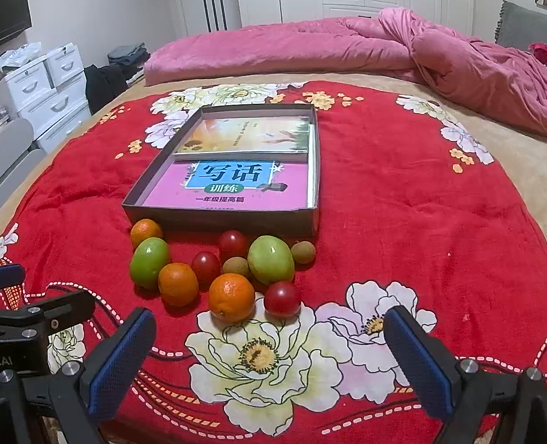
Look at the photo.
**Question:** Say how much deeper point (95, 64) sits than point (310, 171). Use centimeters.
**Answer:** 128.6 cm

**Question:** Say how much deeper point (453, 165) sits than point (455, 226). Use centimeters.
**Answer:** 8.1 cm

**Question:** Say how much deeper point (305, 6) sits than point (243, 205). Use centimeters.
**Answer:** 168.1 cm

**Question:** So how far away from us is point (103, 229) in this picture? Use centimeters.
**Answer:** 30.4 cm

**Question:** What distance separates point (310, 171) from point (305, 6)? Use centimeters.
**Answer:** 261.4 cm

